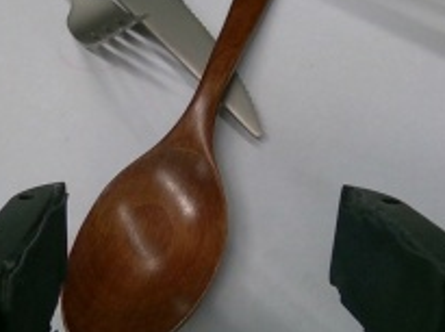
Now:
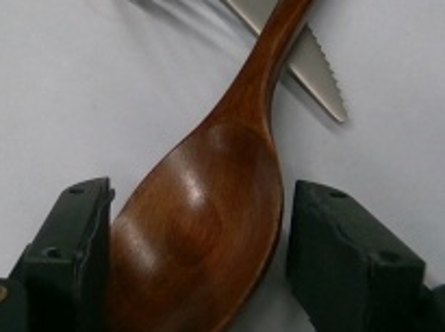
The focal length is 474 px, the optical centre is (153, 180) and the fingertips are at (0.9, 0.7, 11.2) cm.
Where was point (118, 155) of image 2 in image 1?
[86, 174]
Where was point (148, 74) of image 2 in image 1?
[109, 111]
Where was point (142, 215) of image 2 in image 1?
[101, 216]
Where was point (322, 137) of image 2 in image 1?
[246, 150]
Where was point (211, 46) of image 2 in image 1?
[158, 85]
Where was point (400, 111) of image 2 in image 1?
[306, 126]
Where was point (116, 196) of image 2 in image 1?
[69, 201]
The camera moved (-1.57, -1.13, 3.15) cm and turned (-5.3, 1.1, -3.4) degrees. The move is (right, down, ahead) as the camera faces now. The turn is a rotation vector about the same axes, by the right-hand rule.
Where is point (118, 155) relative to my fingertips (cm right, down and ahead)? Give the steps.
Match in image 1: (86, 174)
Lens distortion: small
Without the rotation = (86, 174) rotated by (5.3, -1.1, 3.4) degrees = (78, 126)
Shift in x = 78 − 118 = -40 px
Pixels from centre = 78 − 153 = -75 px
Depth = (focal length × move right − pixels from centre × move ahead) / shift = (474 × (-1.57) − (-75) × 3.15) / (-40) = (-744.18 − (-236.25)) / (-40) = -507.93 / (-40) = 12.7 cm
Right of the camera = (x − centre x) × depth / focal length = (118 − 153) × 12.7 / 474 = -0.9 cm
Down from the camera = (y − centre y) × depth / focal length = (155 − 180) × 12.7 / 474 = -0.7 cm
From the fingertips = (right, down, depth) − fingertips = (-0.9, -0.7, 12.7) − (0.9, 0.7, 11.2) = (-1.8, -1.4, 1.5) cm
If I closed now, would that point be between the fingertips? no
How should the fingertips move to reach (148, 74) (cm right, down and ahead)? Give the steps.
Match in image 1: (109, 111)
Lens distortion: small
Without the rotation = (109, 111) rotated by (5.3, -1.1, 3.4) degrees = (104, 62)
Shift in x = 104 − 148 = -44 px
Pixels from centre = 104 − 153 = -49 px
Depth = (focal length × move right − pixels from centre × move ahead) / shift = (474 × (-1.57) − (-49) × 3.15) / (-44) = (-744.18 − (-154.35)) / (-44) = -589.83 / (-44) = 13.4 cm
Right of the camera = (x − centre x) × depth / focal length = (148 − 153) × 13.4 / 474 = -0.1 cm
Down from the camera = (y − centre y) × depth / focal length = (74 − 180) × 13.4 / 474 = -3.0 cm
From the fingertips = (right, down, depth) − fingertips = (-0.1, -3.0, 13.4) − (0.9, 0.7, 11.2) = (-1.0, -3.7, 2.2) cm
If I closed now, would that point be between the fingertips? no
